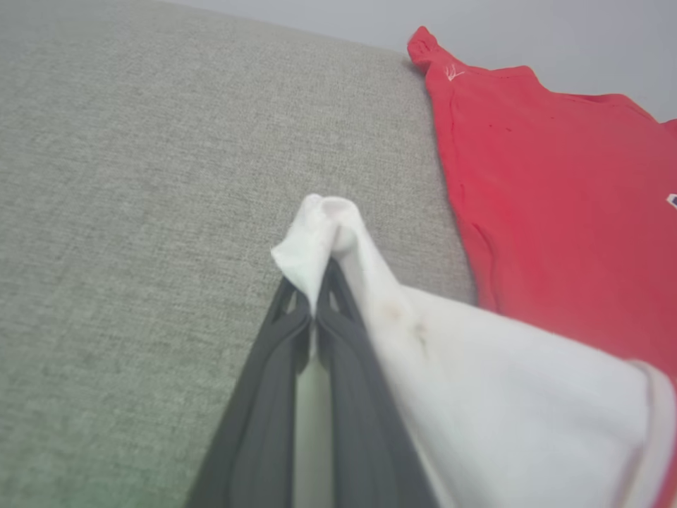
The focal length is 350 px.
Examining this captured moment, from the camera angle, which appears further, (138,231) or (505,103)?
(505,103)

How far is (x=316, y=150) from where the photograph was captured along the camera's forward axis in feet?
0.536

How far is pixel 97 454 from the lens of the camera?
0.080 metres

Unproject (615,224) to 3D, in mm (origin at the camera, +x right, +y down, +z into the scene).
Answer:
(139, -15, 174)

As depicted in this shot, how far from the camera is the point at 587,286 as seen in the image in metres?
0.143

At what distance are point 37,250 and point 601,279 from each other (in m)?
0.214

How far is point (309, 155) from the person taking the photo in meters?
0.160

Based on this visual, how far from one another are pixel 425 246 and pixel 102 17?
0.282 metres

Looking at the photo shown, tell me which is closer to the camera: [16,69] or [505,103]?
[16,69]

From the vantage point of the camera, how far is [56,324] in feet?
0.310

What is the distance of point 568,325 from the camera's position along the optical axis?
0.128m

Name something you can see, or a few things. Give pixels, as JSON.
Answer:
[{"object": "plain pale backdrop", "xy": [616, 35]}]

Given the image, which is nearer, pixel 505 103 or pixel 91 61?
pixel 91 61

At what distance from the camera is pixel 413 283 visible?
0.413 feet

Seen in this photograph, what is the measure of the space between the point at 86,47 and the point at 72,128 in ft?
0.301

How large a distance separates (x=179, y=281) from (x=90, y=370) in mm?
34

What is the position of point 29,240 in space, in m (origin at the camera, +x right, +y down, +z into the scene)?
(-0.103, -0.004, 0.107)

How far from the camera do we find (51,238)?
10.9cm
